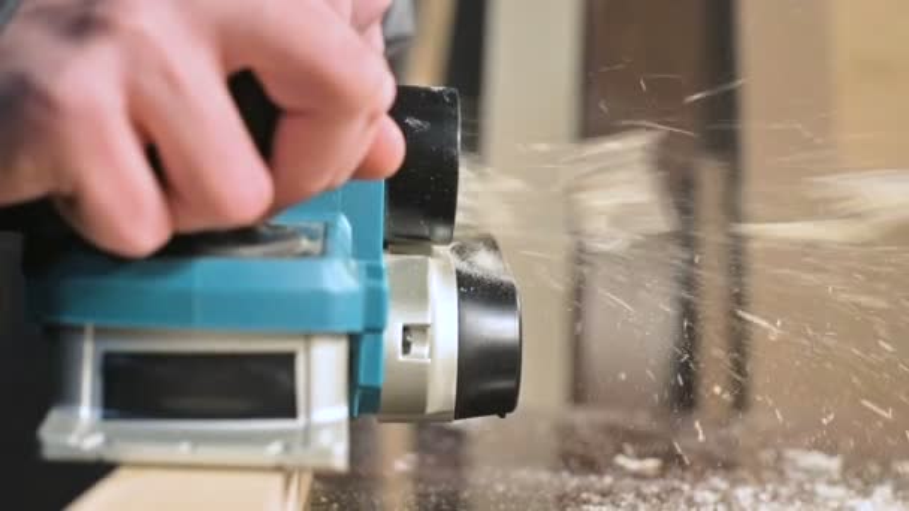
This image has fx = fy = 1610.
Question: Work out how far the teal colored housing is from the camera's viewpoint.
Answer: approx. 69.9 centimetres

